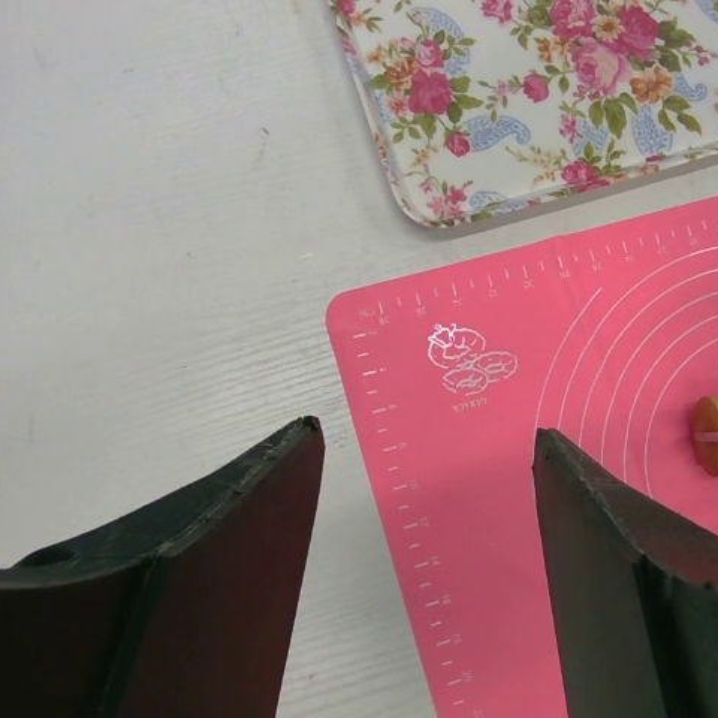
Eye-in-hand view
1. Want the floral tray at (540, 97) farther from the image centre? Push it from which side, right or left?
Left
2. If a crop mistakenly cut the part of the floral tray at (540, 97) out of the photo, which half was kept, left or right?
Left
